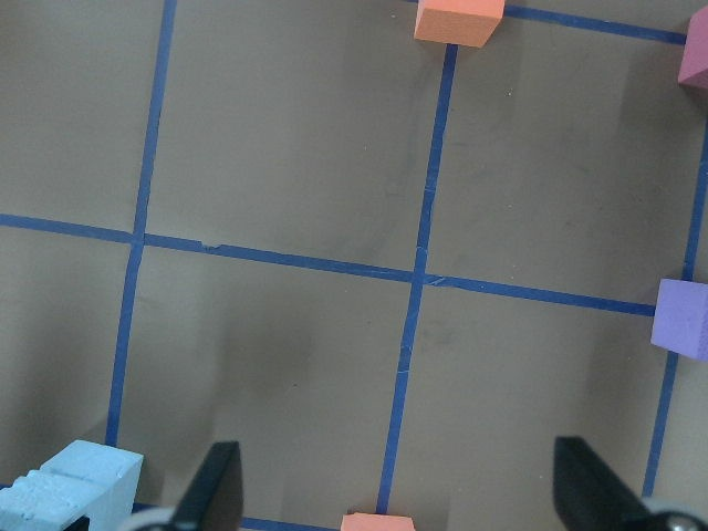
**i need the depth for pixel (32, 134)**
43.6 cm

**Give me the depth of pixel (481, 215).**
44.7 cm

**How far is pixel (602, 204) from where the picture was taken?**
44.8 cm

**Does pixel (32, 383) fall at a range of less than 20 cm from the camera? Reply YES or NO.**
NO

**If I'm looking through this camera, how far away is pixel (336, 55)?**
43.7 cm

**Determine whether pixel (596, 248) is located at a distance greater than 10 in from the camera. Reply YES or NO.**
YES

